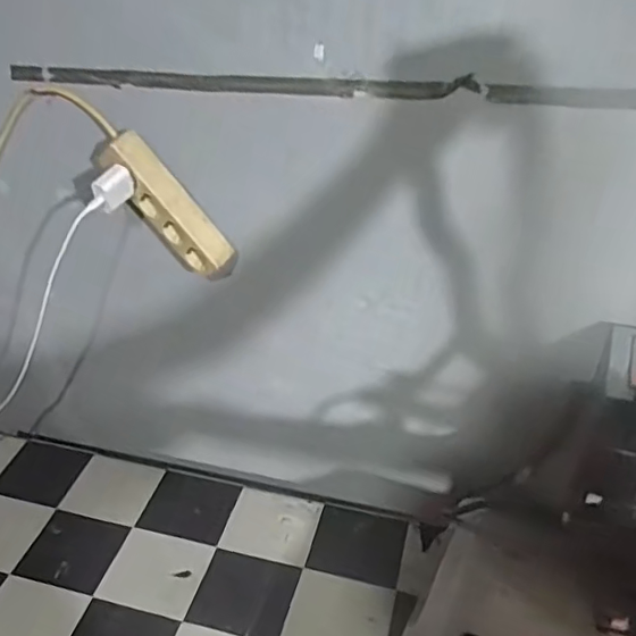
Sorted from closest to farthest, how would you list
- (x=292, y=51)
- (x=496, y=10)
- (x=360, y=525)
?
(x=496, y=10), (x=292, y=51), (x=360, y=525)

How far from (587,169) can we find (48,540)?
922mm

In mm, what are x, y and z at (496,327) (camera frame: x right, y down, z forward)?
(240, 15, 874)

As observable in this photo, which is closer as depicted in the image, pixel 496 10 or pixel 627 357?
pixel 496 10

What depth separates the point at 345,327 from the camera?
91.3cm

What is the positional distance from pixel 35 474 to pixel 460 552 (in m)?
0.800

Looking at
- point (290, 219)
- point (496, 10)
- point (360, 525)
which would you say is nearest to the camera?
point (496, 10)

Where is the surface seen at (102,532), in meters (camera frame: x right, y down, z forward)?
(-0.343, 0.341, 0.975)

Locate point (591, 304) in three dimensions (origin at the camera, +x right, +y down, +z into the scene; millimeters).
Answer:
(336, -14, 808)

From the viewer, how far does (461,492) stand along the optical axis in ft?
3.318

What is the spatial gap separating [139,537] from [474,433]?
0.543 m

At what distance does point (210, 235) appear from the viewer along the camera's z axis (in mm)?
861

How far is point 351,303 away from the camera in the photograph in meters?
0.889

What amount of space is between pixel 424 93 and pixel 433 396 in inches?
16.97

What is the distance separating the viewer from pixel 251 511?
1011 millimetres

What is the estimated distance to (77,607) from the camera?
86.4 cm

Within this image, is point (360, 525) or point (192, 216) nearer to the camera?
point (192, 216)

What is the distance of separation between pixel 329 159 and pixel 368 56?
0.122 meters

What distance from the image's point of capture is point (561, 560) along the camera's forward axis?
57.3 cm

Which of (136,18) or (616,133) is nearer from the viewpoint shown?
(616,133)

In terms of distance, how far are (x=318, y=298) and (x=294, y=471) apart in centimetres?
36.9

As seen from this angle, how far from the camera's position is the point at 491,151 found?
2.472 feet

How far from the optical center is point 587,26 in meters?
0.665
